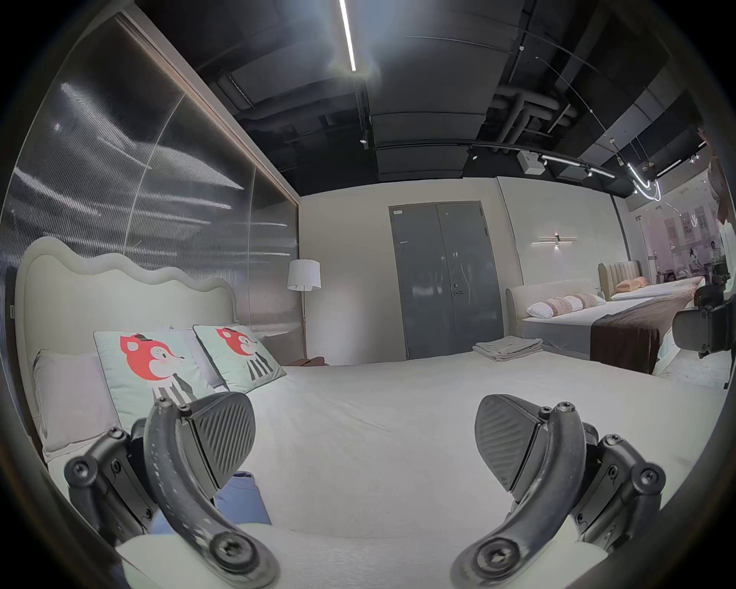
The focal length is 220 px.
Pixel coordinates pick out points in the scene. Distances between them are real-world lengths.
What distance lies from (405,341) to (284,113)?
3.58m

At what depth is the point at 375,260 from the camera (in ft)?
9.71

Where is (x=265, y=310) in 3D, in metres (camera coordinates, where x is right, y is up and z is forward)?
(-1.043, -0.167, 2.037)

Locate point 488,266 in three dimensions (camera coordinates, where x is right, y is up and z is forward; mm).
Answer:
(1710, 394, 2795)

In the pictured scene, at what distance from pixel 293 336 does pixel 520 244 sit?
3487mm

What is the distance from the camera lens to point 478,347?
1.18 m

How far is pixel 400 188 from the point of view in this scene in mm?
3028

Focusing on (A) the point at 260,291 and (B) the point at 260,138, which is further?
(B) the point at 260,138

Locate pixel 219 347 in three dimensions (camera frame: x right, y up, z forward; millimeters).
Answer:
(-697, -253, 842)

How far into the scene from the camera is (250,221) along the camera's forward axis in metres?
1.90

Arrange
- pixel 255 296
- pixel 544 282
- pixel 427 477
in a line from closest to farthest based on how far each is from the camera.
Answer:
pixel 427 477, pixel 255 296, pixel 544 282

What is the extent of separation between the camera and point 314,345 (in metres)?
2.90

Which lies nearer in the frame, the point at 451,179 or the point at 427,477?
the point at 427,477

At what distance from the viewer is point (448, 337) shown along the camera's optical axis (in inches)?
109.04

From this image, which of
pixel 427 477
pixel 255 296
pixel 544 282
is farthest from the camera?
pixel 544 282

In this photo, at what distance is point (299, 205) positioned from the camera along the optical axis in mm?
3177

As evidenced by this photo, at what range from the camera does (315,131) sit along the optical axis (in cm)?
282.4

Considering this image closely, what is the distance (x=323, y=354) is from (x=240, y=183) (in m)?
2.33

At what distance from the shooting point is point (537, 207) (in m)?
2.75

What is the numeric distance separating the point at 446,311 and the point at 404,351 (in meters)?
0.76

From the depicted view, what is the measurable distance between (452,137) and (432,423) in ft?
9.47

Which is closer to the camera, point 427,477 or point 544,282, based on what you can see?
point 427,477

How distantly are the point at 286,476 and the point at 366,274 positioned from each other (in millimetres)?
2724
